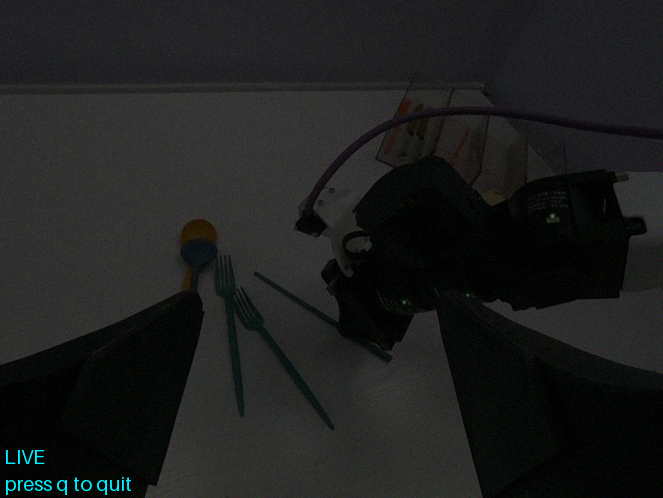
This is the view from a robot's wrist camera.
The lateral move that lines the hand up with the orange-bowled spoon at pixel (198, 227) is 15.5 cm left.
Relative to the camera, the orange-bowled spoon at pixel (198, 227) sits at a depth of 48.2 cm.
